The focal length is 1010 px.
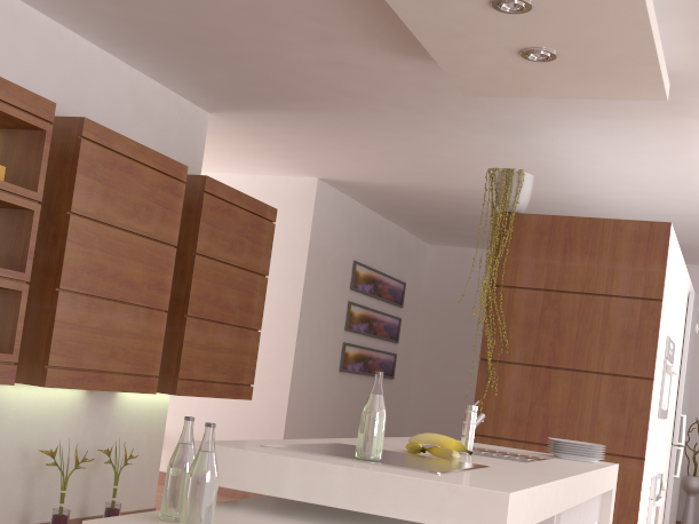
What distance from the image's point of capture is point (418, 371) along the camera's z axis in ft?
34.1

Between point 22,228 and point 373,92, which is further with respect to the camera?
point 373,92

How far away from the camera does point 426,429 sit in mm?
10267

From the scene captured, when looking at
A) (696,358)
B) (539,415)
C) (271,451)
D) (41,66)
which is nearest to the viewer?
(271,451)

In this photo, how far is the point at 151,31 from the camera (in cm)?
482

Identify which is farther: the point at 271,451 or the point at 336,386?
the point at 336,386

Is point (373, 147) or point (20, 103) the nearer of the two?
point (20, 103)

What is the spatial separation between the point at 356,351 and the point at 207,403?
1551 millimetres

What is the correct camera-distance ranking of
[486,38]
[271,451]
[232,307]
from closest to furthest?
1. [271,451]
2. [486,38]
3. [232,307]

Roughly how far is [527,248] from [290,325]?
2.76 m

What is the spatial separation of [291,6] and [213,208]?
165 cm

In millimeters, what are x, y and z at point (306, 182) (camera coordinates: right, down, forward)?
(-333, -607, 7832)

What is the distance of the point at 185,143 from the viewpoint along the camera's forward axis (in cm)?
601

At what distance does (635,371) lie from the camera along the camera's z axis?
508cm

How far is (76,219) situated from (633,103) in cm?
267

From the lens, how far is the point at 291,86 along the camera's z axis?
543 centimetres

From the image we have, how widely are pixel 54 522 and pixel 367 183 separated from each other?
3.80m

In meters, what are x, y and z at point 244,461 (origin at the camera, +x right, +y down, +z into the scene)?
(-0.26, 0.49, 2.47)

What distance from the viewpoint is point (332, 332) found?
831 centimetres

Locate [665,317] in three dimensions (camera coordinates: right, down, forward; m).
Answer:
(1.67, 0.29, 5.34)

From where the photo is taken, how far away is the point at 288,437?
7.67 metres

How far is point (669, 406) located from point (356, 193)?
3106 millimetres

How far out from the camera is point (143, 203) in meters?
4.99
